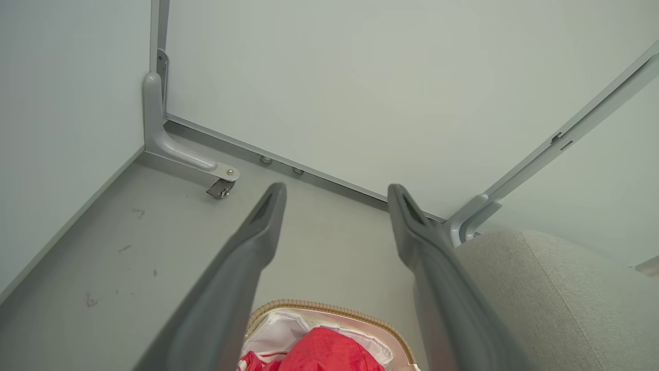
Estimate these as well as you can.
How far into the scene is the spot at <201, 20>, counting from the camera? The spot at <201, 20> sits about 49.8 cm away.
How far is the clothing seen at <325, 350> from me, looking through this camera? It's 35.1 cm away.
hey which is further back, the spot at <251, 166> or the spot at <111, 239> Looks like the spot at <251, 166>.
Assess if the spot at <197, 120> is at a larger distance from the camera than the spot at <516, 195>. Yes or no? No
